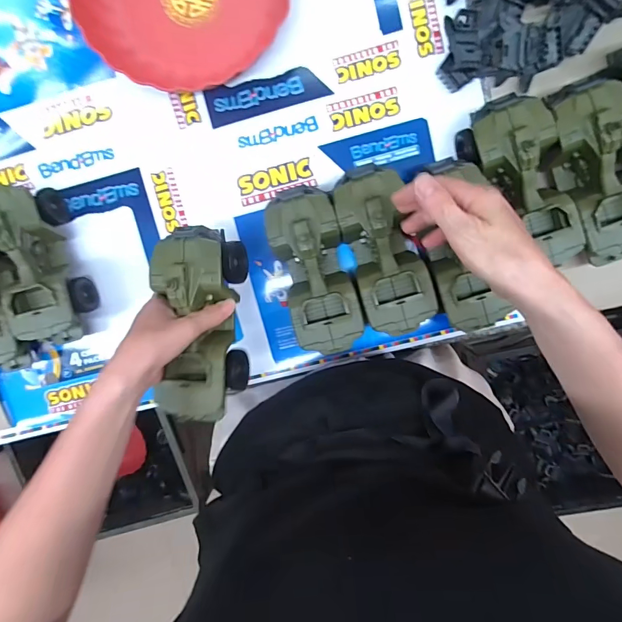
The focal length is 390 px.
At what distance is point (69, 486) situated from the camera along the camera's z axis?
289 millimetres

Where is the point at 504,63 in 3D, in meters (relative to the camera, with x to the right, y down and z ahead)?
(0.214, -0.273, 0.428)

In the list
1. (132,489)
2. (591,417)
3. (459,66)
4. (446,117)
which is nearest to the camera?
(591,417)

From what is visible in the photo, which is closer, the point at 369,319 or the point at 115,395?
the point at 115,395

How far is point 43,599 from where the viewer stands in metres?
0.270

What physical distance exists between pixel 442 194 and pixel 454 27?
255mm

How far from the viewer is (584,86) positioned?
1.279 feet

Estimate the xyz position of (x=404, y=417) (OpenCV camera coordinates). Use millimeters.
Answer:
(80, 91, 331)

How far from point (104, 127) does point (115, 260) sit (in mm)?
164

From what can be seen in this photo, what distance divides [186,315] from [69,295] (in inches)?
7.36

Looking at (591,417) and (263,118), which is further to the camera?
(263,118)

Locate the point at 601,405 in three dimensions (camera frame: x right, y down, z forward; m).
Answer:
(0.216, 0.071, 0.289)

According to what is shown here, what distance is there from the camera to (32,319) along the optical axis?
0.452m

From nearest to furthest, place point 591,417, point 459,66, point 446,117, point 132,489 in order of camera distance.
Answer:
point 591,417
point 459,66
point 446,117
point 132,489

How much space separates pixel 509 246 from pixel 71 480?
14.14 inches

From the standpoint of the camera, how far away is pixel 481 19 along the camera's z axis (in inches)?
16.79

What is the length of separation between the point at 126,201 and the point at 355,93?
0.313 meters

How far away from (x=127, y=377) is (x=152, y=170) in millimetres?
289

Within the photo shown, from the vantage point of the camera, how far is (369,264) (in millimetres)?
468

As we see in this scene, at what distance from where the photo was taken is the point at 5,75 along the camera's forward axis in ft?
1.559

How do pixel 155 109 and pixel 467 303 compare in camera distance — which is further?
pixel 155 109

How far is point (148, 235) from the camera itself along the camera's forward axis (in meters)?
0.500

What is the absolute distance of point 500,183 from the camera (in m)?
0.437
